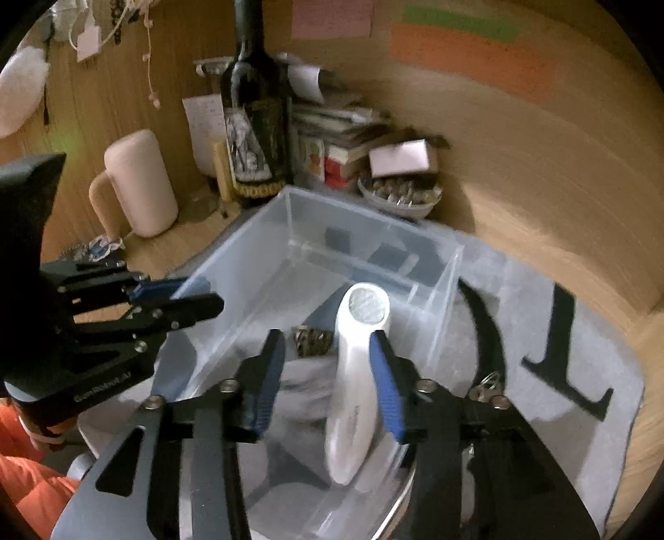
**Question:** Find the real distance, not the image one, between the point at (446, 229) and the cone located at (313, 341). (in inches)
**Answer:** 8.9 in.

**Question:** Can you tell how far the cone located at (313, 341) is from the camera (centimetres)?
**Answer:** 18.2 cm.

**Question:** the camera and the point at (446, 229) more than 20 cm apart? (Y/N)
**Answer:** Y.

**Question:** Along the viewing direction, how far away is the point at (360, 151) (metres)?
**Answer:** 0.285 m.

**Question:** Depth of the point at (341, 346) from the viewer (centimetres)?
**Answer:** 17.9 cm.

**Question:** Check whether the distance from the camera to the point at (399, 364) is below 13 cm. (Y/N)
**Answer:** Y.

